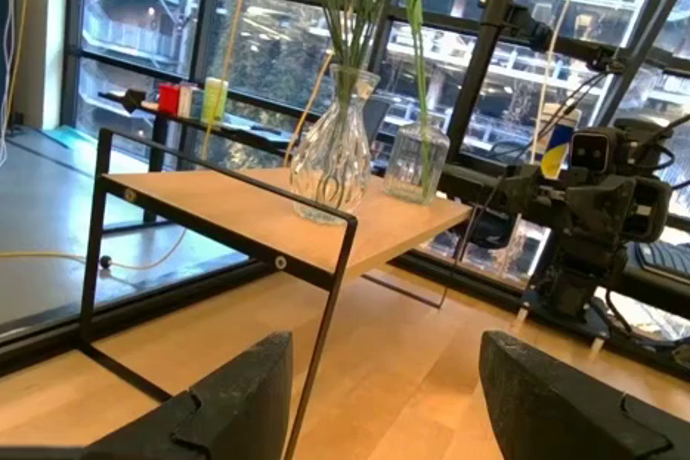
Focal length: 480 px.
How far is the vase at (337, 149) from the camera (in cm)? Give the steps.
True size ≈ 10.0 cm
Opposite edges: (320, 202), (363, 71)
Apparent size = √((363 - 320)² + (202 - 71)²) = 138 px
Distance = focal length × true size / apparent size = 480 × 10.0 / 138 = 34.8 cm
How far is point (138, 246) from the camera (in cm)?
302.0
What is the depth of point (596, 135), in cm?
55.6
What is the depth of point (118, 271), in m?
2.643
